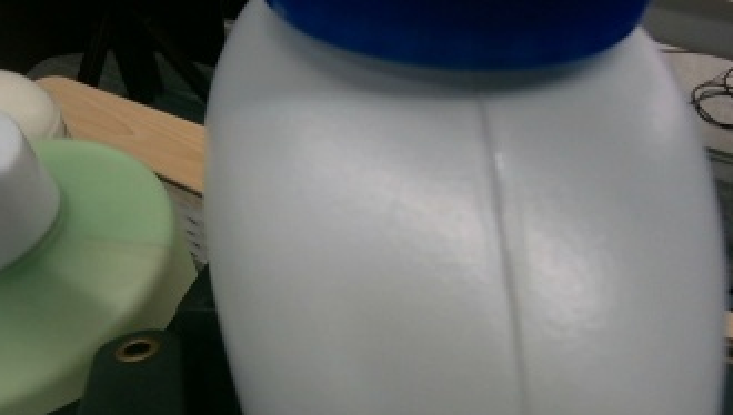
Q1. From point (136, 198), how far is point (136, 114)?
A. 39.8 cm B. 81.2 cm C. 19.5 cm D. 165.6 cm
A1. A.

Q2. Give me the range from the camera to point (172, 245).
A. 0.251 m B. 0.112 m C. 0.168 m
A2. B.

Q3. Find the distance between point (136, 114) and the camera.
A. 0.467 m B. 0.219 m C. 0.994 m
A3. A.

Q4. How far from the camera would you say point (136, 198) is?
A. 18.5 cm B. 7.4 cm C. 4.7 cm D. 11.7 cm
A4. D.

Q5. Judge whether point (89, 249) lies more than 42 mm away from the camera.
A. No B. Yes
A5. B.

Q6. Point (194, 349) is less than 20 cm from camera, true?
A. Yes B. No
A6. A.

